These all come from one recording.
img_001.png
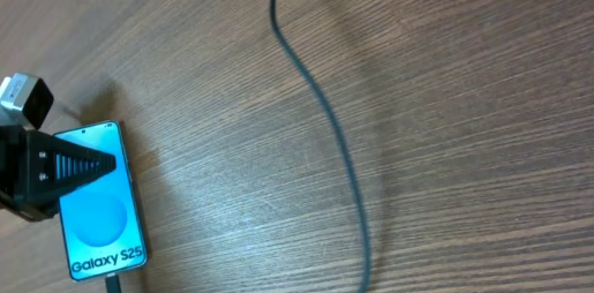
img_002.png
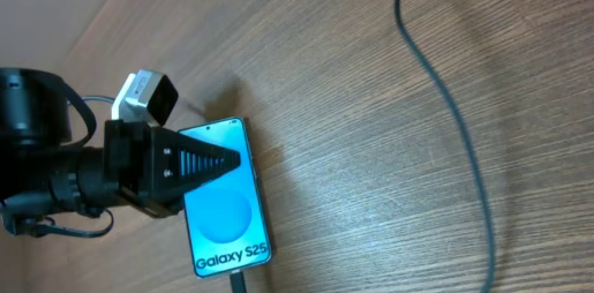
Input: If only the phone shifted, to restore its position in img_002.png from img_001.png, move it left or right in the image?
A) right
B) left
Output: A
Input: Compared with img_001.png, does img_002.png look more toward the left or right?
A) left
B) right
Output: A
